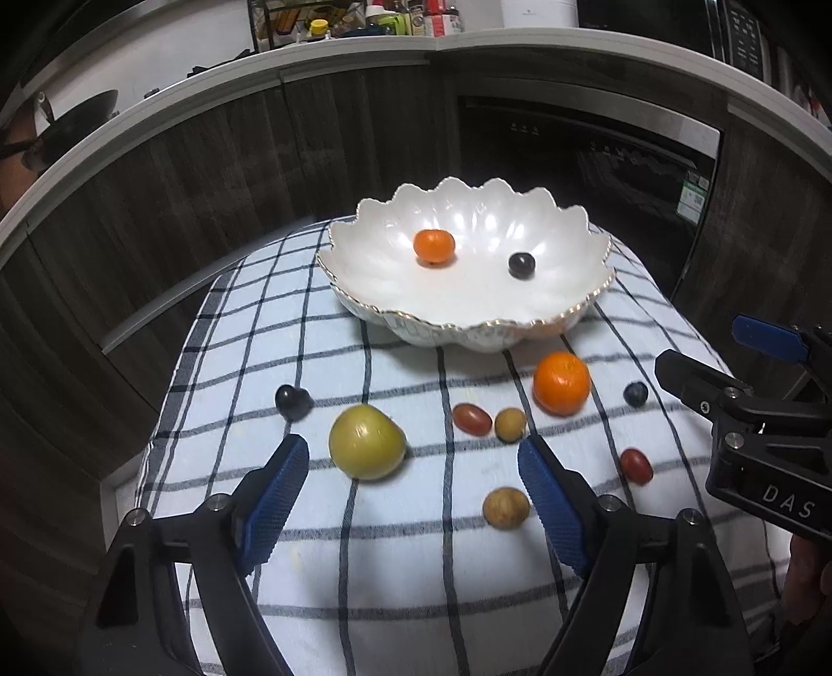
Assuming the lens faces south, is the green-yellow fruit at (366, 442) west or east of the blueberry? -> east
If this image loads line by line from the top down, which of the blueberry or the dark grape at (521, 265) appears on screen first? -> the dark grape
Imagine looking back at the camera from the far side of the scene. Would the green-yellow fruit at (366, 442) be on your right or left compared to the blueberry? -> right
